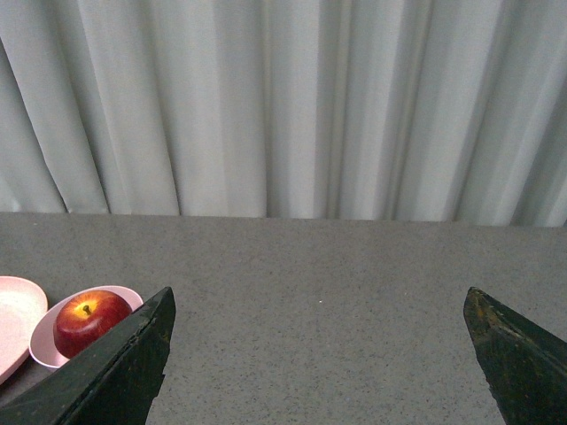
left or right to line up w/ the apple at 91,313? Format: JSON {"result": "left"}
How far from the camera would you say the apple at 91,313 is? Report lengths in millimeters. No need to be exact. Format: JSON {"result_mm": 371}
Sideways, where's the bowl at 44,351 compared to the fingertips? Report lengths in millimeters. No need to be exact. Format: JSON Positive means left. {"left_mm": 279}
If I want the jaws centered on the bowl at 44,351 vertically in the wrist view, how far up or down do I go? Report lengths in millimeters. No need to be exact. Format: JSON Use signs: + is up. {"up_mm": -261}
